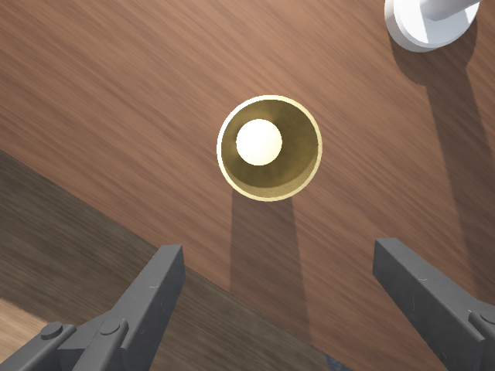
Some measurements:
Input: What move in the plane at right angles to the fingers makes the tool tip face the surface at (25, 30) head-on? Reply in plain English.
Output: 0.244 m to the left and 0.148 m up.
Input: Looking at the image, how far left or right of the fingertips is the surface at (370, 304)? Reply in plain English.
Output: Maybe 0.151 m to the right.
Input: vertical distance from gripper axis to the cup (gripper frame)? Reply in plain English.
Output: Approximately 0.028 m up.
Input: How far must I push the gripper forward so the fingertips line up with the cup? Reply in plain English.
Output: Something like 0.201 m.
Input: Teleop check — nudging the hand 0.43 m forward, would it still be short of the surface at (370, 304)?
Output: no
Input: How far is the surface at (145, 228) from where the fingertips are? Reply in plain English.
Output: 0.249 m, roughly.
